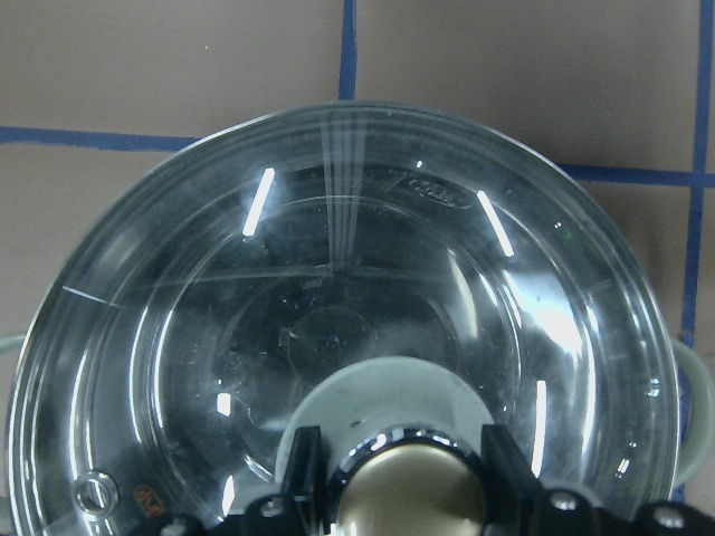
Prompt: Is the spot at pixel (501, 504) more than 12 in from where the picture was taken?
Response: nope

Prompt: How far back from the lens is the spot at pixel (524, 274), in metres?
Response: about 0.206 m

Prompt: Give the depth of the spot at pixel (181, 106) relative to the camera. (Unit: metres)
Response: about 0.307 m

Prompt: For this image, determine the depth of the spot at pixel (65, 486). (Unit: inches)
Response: about 7.4 in

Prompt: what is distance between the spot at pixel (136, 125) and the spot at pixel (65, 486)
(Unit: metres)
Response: about 0.203 m

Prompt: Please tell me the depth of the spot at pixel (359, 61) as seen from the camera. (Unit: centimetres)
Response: about 31.7 cm

